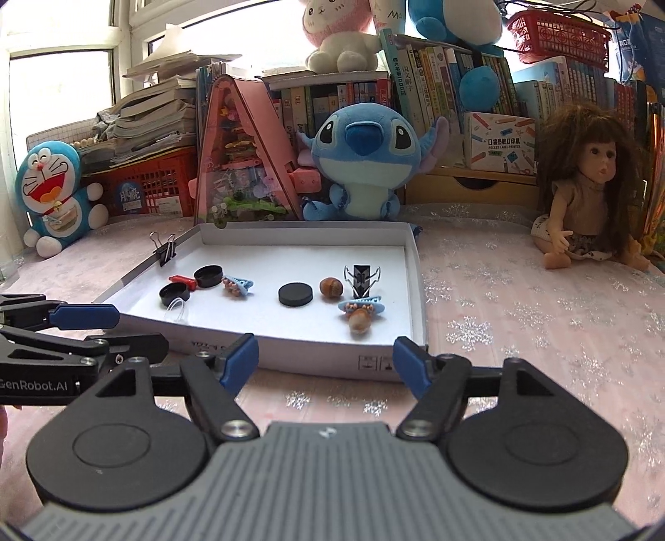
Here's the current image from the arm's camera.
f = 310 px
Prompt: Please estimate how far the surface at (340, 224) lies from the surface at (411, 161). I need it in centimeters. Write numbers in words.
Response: Thirteen centimetres

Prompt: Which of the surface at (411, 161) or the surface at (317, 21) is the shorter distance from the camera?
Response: The surface at (411, 161)

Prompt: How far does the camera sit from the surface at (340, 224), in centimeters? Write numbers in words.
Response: Thirty-nine centimetres

